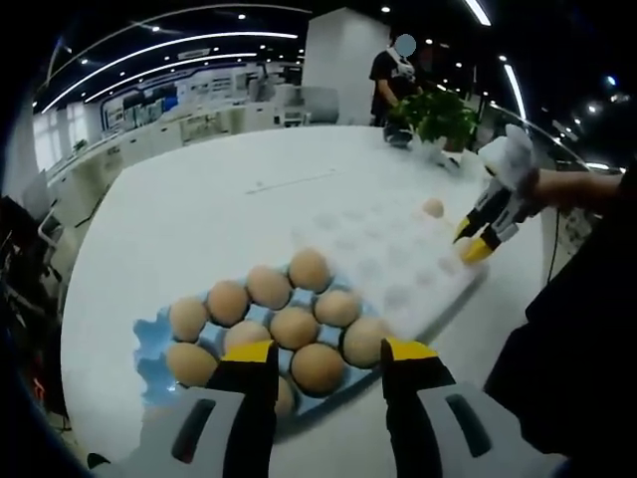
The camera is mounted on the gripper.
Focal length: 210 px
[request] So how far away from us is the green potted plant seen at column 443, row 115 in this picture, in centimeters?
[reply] 60.4
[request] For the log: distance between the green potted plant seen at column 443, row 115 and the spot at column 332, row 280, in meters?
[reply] 0.785
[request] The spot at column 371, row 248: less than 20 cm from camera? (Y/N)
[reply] N.
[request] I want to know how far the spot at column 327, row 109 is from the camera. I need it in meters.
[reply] 2.328
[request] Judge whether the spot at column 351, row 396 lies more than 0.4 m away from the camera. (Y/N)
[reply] N.
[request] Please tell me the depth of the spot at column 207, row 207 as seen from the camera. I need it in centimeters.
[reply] 36.8
